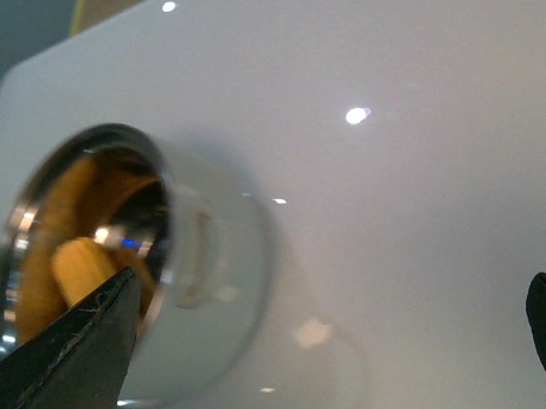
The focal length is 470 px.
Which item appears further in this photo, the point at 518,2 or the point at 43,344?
the point at 518,2

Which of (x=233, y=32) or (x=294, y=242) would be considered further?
(x=233, y=32)

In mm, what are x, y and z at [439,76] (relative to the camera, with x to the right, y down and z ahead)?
(157, -120, 430)

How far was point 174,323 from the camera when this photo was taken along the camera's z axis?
13.66 inches

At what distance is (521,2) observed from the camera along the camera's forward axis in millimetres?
408

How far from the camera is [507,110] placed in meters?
0.38

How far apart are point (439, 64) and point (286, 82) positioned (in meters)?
0.17

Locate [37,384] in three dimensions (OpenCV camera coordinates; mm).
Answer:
(-34, 26, 70)

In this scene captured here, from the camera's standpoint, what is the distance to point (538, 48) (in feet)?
1.27

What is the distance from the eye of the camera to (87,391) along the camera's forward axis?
0.271 ft

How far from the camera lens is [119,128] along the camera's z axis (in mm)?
416

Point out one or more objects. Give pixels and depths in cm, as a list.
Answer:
- pot (193,281): 34.9 cm

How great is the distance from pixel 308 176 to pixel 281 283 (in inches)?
4.29

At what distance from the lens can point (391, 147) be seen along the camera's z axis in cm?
43.3

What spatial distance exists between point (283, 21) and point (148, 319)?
387 millimetres

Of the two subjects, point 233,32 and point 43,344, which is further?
point 233,32

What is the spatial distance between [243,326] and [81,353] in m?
0.35

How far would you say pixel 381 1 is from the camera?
1.615ft
